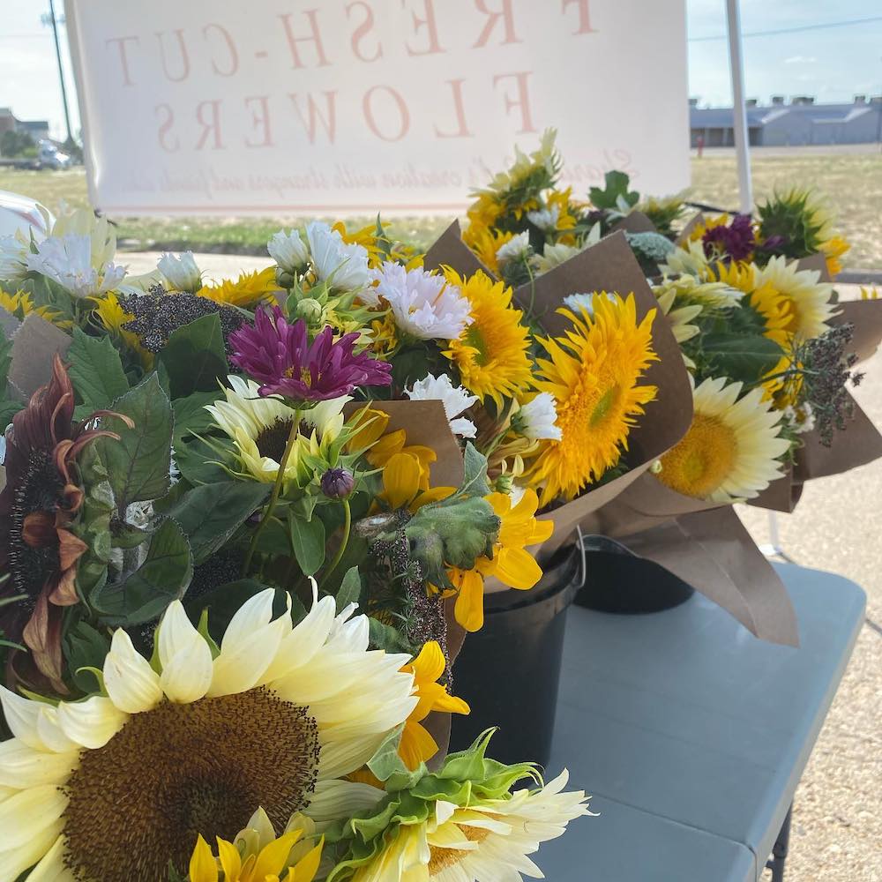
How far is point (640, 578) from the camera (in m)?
0.916
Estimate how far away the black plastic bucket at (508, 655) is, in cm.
62.3
